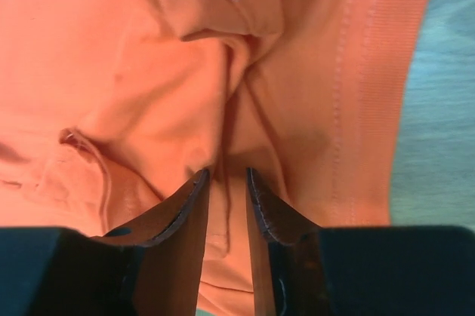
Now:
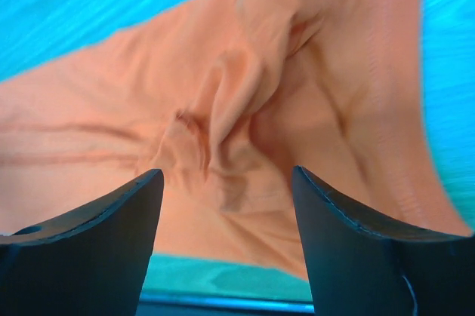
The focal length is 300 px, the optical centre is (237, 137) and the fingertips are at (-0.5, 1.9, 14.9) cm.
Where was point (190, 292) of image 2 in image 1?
out of view
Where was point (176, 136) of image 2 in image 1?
[64, 163]
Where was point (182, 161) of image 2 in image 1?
[77, 192]
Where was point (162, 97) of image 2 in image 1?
[45, 107]
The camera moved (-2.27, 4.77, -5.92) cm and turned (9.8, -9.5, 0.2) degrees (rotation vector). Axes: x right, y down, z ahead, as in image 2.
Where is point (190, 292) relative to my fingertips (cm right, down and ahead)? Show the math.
In image 1: out of view, so can't triangulate
Depth ≈ 30.1 cm
Right of the camera ≈ -4.7 cm
Down from the camera ≈ 15.8 cm
From the fingertips = (right, down, depth) - fingertips = (-4.7, 15.8, 30.1) - (-0.5, 1.9, 14.9) = (-4.2, 13.9, 15.2) cm
Would closing now pinch that exact spot? no
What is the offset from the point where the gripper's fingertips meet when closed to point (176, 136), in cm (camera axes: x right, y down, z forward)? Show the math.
In image 1: (64, 163)
Lens distortion: small
Without the rotation = (64, 163) rotated by (-9.8, 9.5, -0.2) degrees = (121, 213)
Parallax in y = 213 - 136 = 77 px
Pixels from centre = 213 - 137 = 76 px
Depth = (focal length × move down - pixels from centre × move ahead) / parallax = (300 × 4.77 - 76 × (-5.92)) / 77 = (1431 - (-449.92)) / 77 = 1880.92 / 77 = 24.4 cm
Right of the camera = (x - centre x) × depth / focal length = (176 - 237) × 24.4 / 300 = -5.0 cm
Down from the camera = (y - centre y) × depth / focal length = (136 - 137) × 24.4 / 300 = -0.1 cm
From the fingertips = (right, down, depth) - fingertips = (-5.0, -0.1, 24.4) - (-0.5, 1.9, 14.9) = (-4.5, -2.0, 9.5) cm
Would closing now pinch that exact spot? no
